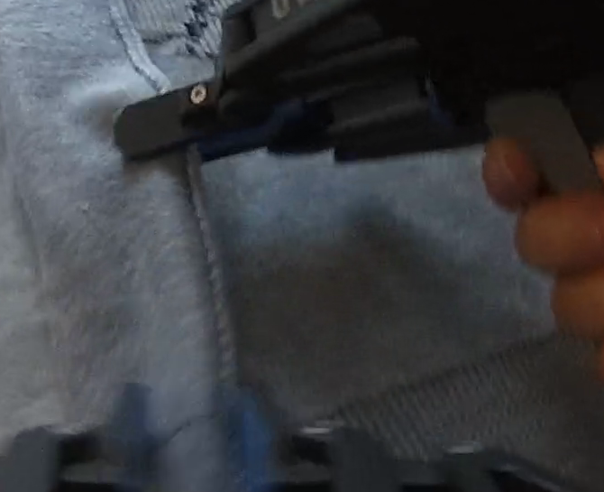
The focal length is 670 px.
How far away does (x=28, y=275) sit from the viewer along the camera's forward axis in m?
0.200

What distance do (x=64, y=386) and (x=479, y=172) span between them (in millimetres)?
170

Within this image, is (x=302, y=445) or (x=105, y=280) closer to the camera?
(x=302, y=445)

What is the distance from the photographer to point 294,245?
22.1 cm

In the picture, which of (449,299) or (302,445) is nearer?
(302,445)

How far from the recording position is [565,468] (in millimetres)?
186

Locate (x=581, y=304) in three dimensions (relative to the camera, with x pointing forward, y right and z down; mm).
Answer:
(147, 65, 13)

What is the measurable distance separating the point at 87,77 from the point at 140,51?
0.029 meters

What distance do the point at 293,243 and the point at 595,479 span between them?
12.5 centimetres

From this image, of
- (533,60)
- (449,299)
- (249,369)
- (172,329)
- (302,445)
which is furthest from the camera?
(449,299)

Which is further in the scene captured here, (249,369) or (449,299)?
(449,299)

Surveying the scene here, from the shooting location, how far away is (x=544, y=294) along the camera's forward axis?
0.225 meters

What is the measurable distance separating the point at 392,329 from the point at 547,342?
5.5 centimetres

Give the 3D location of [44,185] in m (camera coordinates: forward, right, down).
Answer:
(0.209, -0.084, -0.020)

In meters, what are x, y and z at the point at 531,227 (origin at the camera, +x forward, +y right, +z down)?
(0.154, 0.055, -0.004)

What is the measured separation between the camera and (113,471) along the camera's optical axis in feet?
0.301

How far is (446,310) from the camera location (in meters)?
0.215

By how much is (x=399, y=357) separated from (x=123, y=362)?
0.272 ft

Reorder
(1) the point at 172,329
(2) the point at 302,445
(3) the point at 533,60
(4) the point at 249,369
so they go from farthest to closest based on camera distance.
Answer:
(4) the point at 249,369 > (1) the point at 172,329 > (3) the point at 533,60 > (2) the point at 302,445

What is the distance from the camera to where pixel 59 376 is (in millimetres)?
176

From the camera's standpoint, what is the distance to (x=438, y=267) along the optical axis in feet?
0.737

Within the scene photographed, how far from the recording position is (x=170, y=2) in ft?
0.960

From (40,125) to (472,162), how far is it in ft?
0.538
